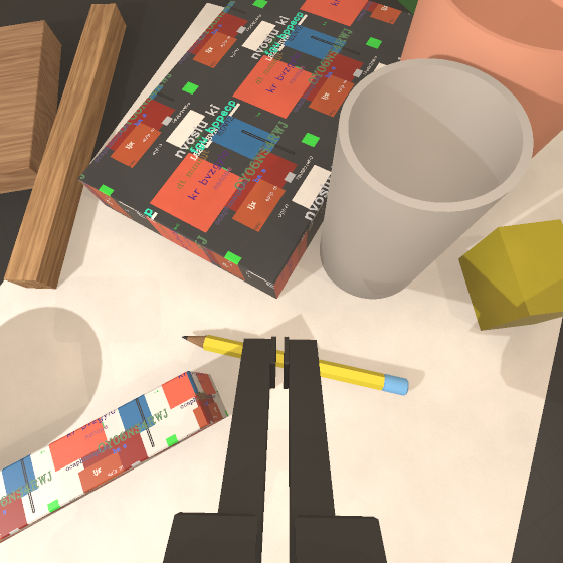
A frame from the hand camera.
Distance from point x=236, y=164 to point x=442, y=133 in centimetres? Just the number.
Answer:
12.7
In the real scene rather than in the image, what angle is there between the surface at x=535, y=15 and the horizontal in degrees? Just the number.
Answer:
89
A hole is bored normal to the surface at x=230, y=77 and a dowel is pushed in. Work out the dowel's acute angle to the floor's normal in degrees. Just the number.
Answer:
0
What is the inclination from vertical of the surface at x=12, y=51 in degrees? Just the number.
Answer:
90
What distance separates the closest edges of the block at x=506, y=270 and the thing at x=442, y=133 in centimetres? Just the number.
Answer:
2.7
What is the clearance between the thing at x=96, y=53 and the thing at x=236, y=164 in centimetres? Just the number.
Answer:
2.3
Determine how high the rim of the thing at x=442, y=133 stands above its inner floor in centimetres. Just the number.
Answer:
11.7
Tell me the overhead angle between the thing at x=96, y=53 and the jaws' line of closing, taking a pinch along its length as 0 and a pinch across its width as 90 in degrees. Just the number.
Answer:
89
